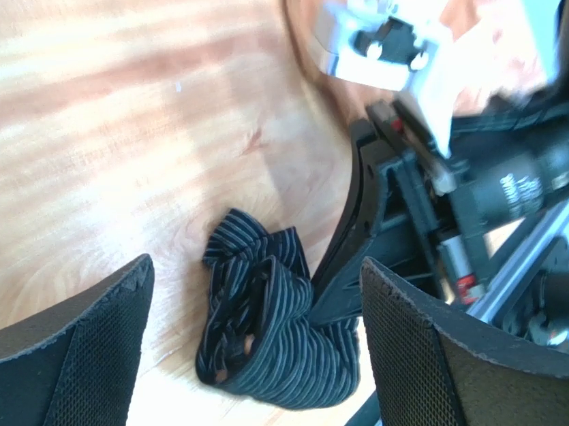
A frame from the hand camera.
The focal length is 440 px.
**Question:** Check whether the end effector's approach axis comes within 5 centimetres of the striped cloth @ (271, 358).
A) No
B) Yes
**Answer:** A) No

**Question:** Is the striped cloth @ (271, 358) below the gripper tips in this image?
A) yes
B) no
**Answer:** A) yes

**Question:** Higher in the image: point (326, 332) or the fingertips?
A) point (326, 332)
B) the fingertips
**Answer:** B) the fingertips

